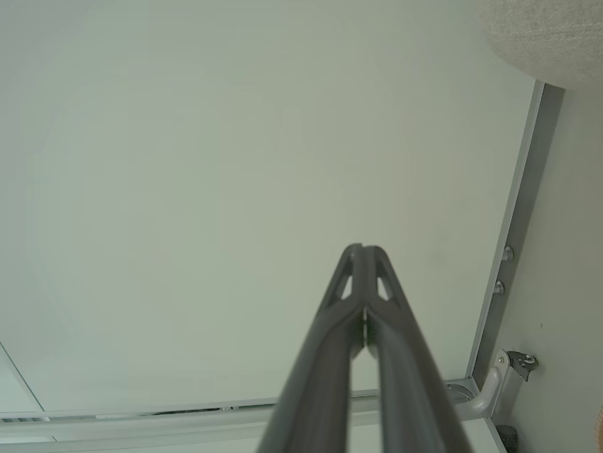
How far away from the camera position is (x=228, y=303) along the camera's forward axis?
0.87 metres

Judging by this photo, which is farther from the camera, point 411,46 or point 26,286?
point 26,286

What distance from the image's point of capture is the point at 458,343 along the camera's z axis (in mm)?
949

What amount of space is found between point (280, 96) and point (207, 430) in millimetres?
897

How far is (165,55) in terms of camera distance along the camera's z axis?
0.64m

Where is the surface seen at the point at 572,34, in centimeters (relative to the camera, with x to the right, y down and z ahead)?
(18.0, -12.9, 21.1)

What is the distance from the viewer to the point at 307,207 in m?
0.76

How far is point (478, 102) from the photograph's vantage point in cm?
65.6

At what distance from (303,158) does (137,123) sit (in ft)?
1.01

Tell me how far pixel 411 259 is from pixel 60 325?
87.0 centimetres

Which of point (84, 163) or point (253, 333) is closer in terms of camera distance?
point (84, 163)

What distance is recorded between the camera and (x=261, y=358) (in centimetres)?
95.6

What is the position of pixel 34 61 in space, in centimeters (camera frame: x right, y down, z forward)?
(-44.1, -27.2, 64.1)

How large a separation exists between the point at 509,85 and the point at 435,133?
165 millimetres

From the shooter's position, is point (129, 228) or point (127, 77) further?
point (129, 228)

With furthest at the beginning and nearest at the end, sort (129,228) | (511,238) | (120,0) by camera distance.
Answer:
(511,238)
(129,228)
(120,0)

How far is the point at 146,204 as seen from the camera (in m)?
0.76

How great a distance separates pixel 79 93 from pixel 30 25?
11.6cm

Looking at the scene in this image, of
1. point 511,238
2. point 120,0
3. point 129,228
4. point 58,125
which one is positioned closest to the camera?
point 120,0

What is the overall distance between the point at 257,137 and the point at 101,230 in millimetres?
385

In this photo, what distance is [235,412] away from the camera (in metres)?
0.99

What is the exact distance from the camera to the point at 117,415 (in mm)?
1056

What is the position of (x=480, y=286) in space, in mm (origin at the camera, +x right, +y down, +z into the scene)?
(472, 157, 854)
